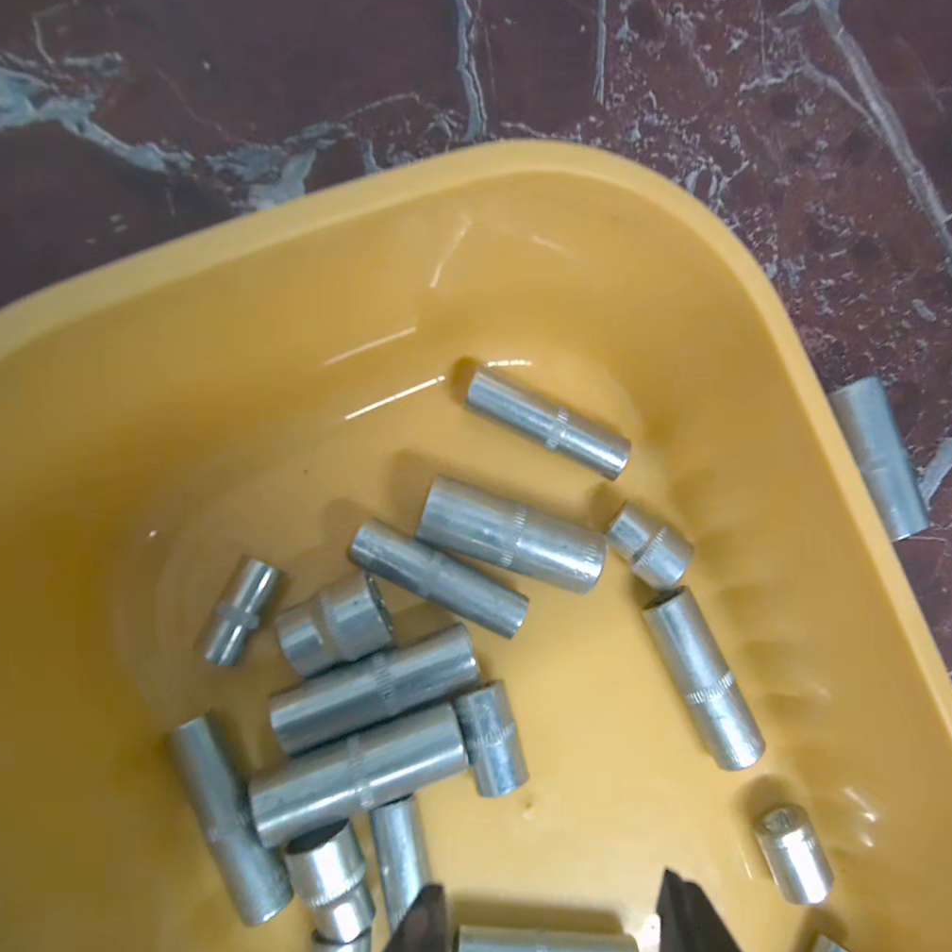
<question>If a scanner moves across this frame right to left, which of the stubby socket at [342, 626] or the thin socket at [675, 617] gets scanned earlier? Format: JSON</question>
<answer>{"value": "the thin socket"}</answer>
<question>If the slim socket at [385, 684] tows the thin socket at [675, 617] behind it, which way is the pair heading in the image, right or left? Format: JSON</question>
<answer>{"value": "left"}</answer>
